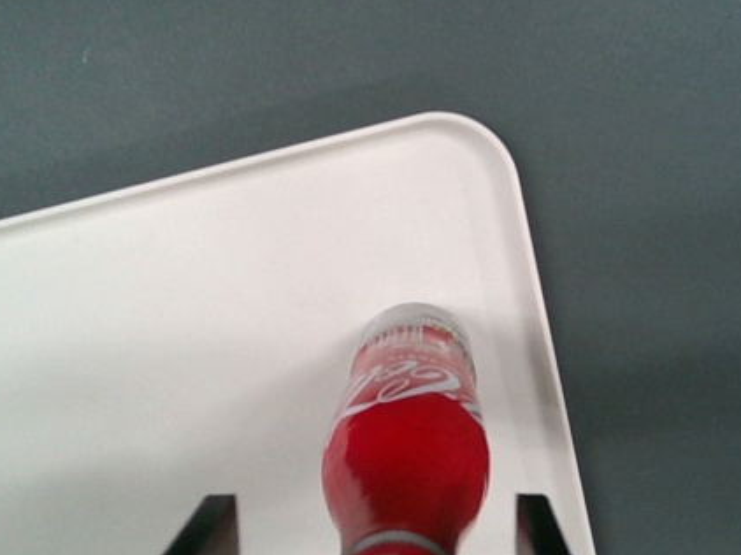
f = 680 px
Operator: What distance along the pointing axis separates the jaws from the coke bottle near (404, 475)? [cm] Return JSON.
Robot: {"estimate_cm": 1.6}
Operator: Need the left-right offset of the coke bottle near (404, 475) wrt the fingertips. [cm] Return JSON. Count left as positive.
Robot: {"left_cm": -0.8}
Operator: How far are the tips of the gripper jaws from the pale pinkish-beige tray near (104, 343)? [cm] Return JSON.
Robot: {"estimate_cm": 20.5}
